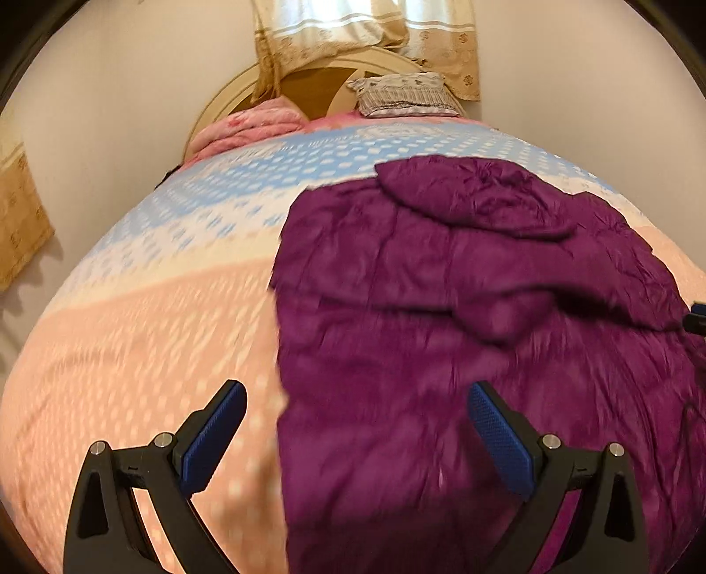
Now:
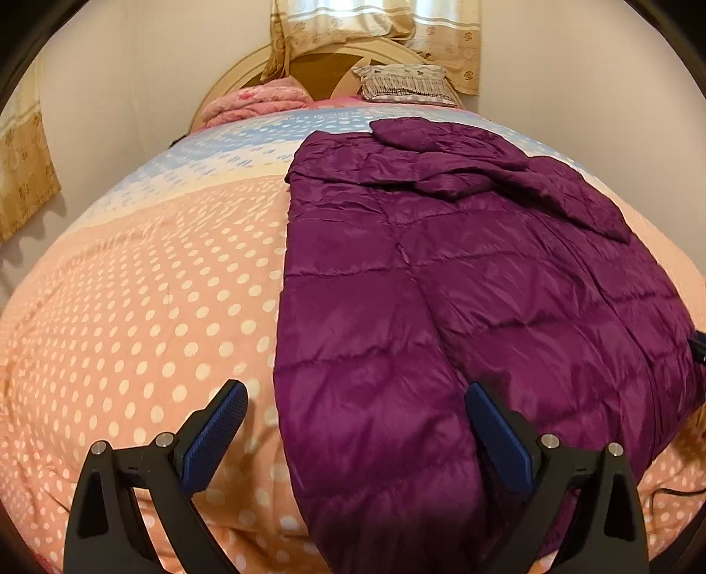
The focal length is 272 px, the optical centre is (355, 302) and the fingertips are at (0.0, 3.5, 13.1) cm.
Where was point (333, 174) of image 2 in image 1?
[333, 291]
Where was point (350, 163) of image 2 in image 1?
[356, 266]
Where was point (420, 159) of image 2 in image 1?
[457, 259]
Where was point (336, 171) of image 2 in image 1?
[337, 285]
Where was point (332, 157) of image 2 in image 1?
[330, 251]
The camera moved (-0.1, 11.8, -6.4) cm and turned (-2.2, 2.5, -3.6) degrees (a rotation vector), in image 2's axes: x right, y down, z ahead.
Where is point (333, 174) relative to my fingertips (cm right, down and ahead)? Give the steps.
In image 1: (333, 291)
Lens distortion: too large to triangulate
Estimated depth ≈ 25.7 cm
Right of the camera ≈ -2.2 cm
Down from the camera ≈ -13.1 cm
Offset = (right, down, depth) - fingertips = (-2.2, -13.1, 25.7) - (0.0, 3.5, 13.1) = (-2.2, -16.6, 12.6) cm
Is that point where the fingertips would close? no
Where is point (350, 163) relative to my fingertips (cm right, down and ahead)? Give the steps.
In image 1: (356, 266)
Lens distortion: too large to triangulate
Estimated depth ≈ 27.4 cm
Right of the camera ≈ -0.5 cm
Down from the camera ≈ -15.4 cm
Offset = (right, down, depth) - fingertips = (-0.5, -15.4, 27.4) - (0.0, 3.5, 13.1) = (-0.5, -18.9, 14.3) cm
Is that point where the fingertips would close? no
